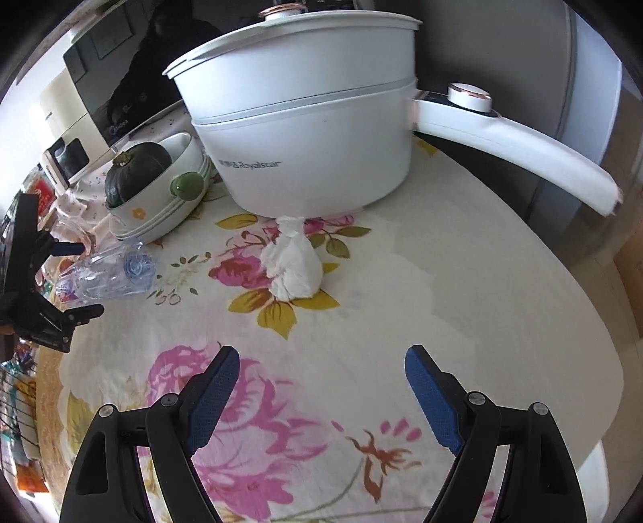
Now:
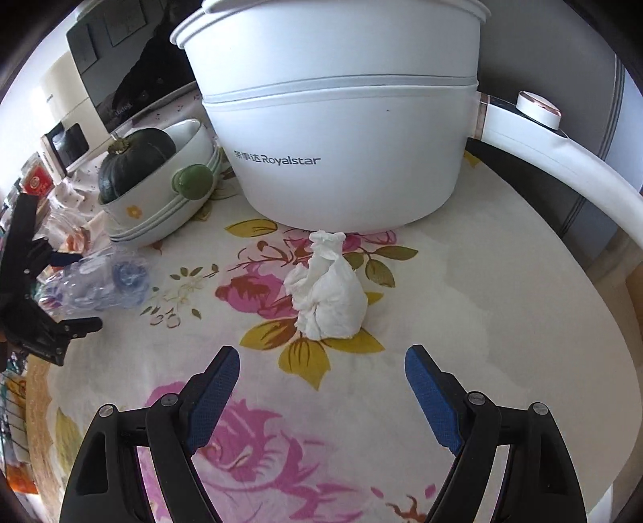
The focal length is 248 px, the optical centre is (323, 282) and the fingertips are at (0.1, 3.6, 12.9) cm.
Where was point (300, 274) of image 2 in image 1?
[271, 250]
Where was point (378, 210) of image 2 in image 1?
[334, 198]
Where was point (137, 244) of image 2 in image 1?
[142, 241]
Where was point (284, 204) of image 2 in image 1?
[260, 200]
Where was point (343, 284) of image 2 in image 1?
[300, 253]
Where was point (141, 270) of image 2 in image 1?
[147, 262]
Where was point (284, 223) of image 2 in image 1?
[262, 215]
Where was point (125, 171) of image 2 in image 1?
[129, 179]
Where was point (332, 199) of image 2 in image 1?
[294, 192]
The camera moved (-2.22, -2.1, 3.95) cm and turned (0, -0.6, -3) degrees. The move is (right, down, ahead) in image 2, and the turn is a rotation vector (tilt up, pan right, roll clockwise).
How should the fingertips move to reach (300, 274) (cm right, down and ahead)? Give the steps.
In image 1: (271, 250)
Lens distortion: small
With the camera's turn undone = (271, 250) rotated by (0, 0.6, 3) degrees = (275, 247)
Disparity in y = 247 - 274 = -27 px
Pixels from centre = 247 - 282 = -35 px
Depth = (focal length · move down - pixels from centre · move ahead) / disparity = (248 · (-2.1) - (-35) · 3.95) / (-27) = (-520.8 - (-138.25)) / (-27) = -382.55 / (-27) = 14.2 cm
Right of the camera = (x - centre x) · depth / focal length = (300 - 323) · 14.2 / 248 = -1.3 cm
Down from the camera = (y - centre y) · depth / focal length = (274 - 282) · 14.2 / 248 = -0.5 cm
Offset = (right, down, depth) - fingertips = (-1.3, -0.5, 14.2) - (0.1, 3.6, 12.9) = (-1.4, -4.1, 1.3) cm
Is that point where the fingertips would close? no
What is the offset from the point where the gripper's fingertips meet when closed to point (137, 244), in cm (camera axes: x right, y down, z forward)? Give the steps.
In image 1: (142, 241)
Lens distortion: too large to triangulate
Depth ≈ 19.3 cm
Right of the camera ≈ -18.4 cm
Down from the camera ≈ -3.8 cm
Offset = (right, down, depth) - fingertips = (-18.4, -3.8, 19.3) - (0.1, 3.6, 12.9) = (-18.5, -7.4, 6.4) cm
Is that point where the fingertips would close? no
